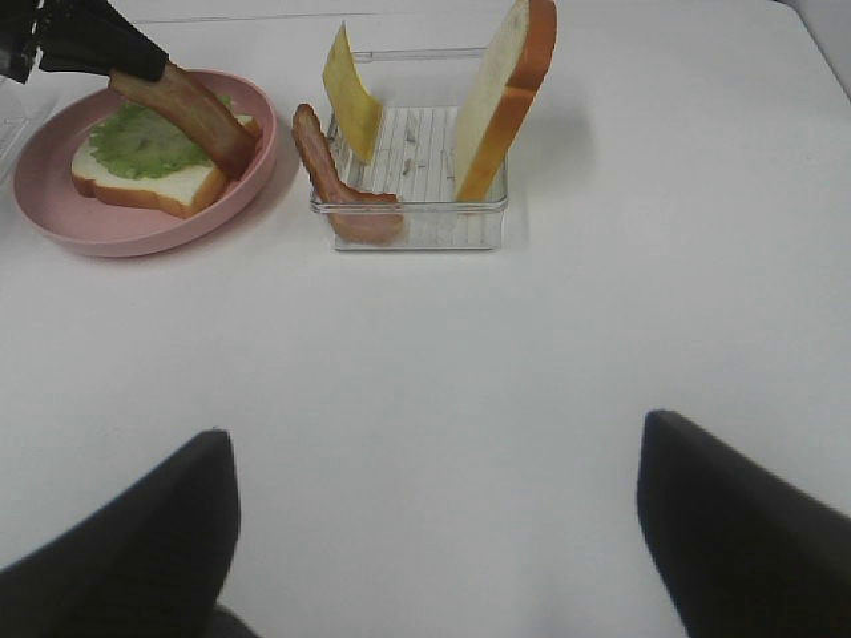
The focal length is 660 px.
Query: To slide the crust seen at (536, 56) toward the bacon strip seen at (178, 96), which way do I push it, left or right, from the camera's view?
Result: left
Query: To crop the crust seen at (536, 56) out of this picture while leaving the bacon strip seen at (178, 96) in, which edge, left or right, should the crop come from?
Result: right
